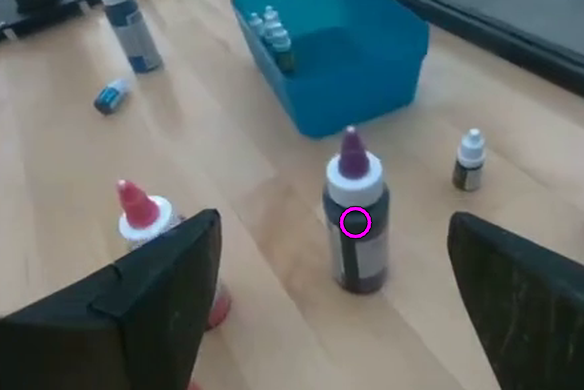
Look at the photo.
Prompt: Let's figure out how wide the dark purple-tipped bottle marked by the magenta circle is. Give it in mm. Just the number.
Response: 33

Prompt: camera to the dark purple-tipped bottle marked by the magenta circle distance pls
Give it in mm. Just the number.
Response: 214

